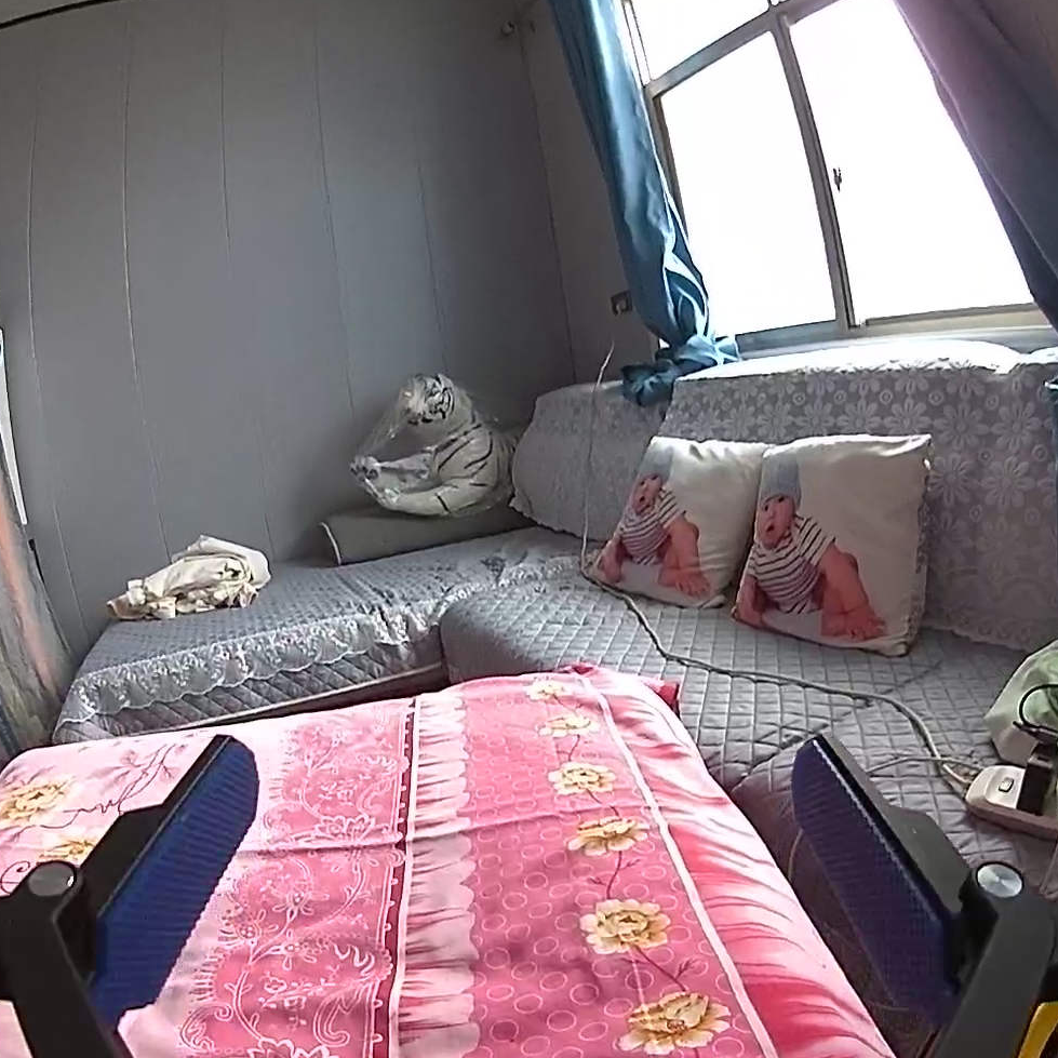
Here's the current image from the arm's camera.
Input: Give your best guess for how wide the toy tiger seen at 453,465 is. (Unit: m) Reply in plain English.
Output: About 0.50 m, judging by the image.
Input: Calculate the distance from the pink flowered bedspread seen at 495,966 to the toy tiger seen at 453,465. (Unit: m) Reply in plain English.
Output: About 2.11 m, straight-line.
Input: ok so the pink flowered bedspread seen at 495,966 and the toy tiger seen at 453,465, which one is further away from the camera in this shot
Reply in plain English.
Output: Looks like the toy tiger.
